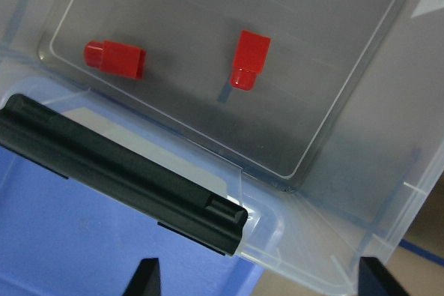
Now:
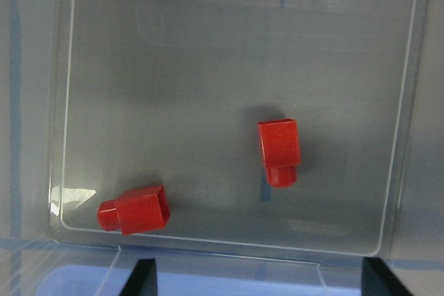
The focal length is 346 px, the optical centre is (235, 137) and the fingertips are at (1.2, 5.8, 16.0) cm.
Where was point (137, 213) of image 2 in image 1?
[119, 58]
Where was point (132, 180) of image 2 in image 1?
[123, 37]
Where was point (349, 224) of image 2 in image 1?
[277, 146]
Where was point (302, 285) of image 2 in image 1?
[223, 172]
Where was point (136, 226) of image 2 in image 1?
[114, 68]
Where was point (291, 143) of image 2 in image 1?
[261, 54]
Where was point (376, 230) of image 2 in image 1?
[296, 159]
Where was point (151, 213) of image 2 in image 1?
[130, 64]
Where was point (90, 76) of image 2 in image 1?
out of view
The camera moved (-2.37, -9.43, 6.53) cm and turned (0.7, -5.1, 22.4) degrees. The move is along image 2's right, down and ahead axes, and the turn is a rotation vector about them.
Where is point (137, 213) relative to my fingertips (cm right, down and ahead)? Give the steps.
Same point in image 1: (119, 58)
Lens distortion: small
With the camera's turn undone = (119, 58) rotated by (-0.7, 5.1, -22.4) degrees = (132, 107)
Disparity in y = 107 - 213 = -106 px
Pixels from centre = 107 - 137 = -30 px
Depth = (focal length * move down - pixels from centre * move ahead) / disparity = (346 * (-9.43) - (-30) * 6.53) / (-106) = (-3262.78 - (-195.9)) / (-106) = -3066.88 / (-106) = 28.9 cm
Right of the camera = (x - centre x) * depth / focal length = (137 - 235) * 28.9 / 346 = -8.2 cm
Down from the camera = (y - centre y) * depth / focal length = (213 - 137) * 28.9 / 346 = 6.3 cm
Offset = (right, down, depth) - fingertips = (-8.2, 6.3, 28.9) - (1.2, 5.8, 16.0) = (-9.4, 0.5, 12.9) cm
Is that point where the fingertips would close? no
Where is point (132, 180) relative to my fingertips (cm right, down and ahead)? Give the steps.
Same point in image 1: (123, 37)
Lens distortion: small
With the camera's turn undone = (123, 37) rotated by (-0.7, 5.1, -22.4) degrees = (128, 87)
Disparity in y = 87 - 180 = -93 px
Pixels from centre = 87 - 137 = -50 px
Depth = (focal length * move down - pixels from centre * move ahead) / disparity = (346 * (-9.43) - (-50) * 6.53) / (-93) = (-3262.78 - (-326.5)) / (-93) = -2936.28 / (-93) = 31.6 cm
Right of the camera = (x - centre x) * depth / focal length = (132 - 235) * 31.6 / 346 = -9.4 cm
Down from the camera = (y - centre y) * depth / focal length = (180 - 137) * 31.6 / 346 = 3.9 cm
Offset = (right, down, depth) - fingertips = (-9.4, 3.9, 31.6) - (1.2, 5.8, 16.0) = (-10.6, -1.9, 15.6) cm
Is that point where the fingertips would close? no
